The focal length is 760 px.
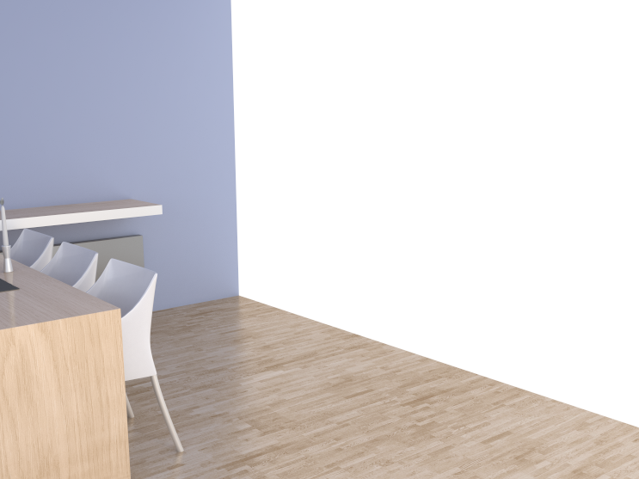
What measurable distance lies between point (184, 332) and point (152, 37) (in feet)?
6.73

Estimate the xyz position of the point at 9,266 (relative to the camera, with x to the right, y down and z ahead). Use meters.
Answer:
(-1.44, 0.12, 3.50)

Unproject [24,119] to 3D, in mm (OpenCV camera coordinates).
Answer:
(-1875, -759, 4811)

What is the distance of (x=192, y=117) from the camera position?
5576mm

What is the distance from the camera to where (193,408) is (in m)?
3.73

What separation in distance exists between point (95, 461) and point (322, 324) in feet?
8.27

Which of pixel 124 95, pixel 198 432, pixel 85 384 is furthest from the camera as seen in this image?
pixel 124 95

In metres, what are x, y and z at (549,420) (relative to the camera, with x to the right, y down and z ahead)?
(1.08, 0.85, 3.59)

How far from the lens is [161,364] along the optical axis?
4389 mm

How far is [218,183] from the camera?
19.0 feet

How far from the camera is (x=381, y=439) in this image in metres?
3.38

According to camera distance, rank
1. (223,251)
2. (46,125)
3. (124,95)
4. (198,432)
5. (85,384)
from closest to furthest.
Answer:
(85,384)
(198,432)
(46,125)
(124,95)
(223,251)

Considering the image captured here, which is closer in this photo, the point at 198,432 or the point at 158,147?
the point at 198,432

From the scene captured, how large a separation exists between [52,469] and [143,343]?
61cm

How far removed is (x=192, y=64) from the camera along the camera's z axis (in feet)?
18.1

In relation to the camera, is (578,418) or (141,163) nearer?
(578,418)

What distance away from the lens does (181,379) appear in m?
4.13

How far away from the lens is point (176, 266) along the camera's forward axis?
5.64 m

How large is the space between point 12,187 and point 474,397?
3112mm

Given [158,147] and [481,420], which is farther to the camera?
[158,147]

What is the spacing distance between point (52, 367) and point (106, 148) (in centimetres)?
275

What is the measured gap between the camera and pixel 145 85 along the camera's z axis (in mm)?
5311

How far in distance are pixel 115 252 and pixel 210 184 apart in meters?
0.93
